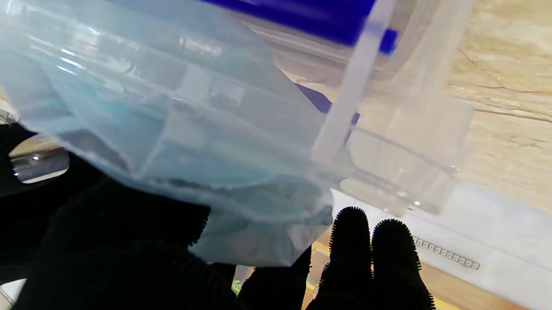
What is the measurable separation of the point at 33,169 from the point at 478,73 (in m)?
0.18

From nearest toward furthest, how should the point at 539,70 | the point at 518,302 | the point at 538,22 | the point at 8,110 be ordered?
the point at 538,22 < the point at 539,70 < the point at 518,302 < the point at 8,110

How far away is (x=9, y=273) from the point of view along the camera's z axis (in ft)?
0.34

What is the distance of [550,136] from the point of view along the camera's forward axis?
6.23 inches

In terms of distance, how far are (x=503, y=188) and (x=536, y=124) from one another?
188 millimetres

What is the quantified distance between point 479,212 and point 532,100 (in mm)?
279

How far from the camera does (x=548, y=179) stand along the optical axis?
0.22 m

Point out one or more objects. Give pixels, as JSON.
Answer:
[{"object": "film", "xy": [157, 126]}]

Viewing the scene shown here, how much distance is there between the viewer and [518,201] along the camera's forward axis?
1.155ft

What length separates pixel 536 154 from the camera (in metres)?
0.19

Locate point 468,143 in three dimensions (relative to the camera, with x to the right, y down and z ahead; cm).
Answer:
(14.2, -0.8, 22.2)

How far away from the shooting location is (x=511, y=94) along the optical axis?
5.31 inches

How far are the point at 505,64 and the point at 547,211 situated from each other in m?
0.30

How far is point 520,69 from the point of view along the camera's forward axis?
0.12 meters

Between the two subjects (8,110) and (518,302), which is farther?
(8,110)

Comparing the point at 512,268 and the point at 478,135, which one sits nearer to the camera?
the point at 478,135

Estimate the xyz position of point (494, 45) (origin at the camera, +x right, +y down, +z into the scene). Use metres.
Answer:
(0.079, -0.040, 0.108)

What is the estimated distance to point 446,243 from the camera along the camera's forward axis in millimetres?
365
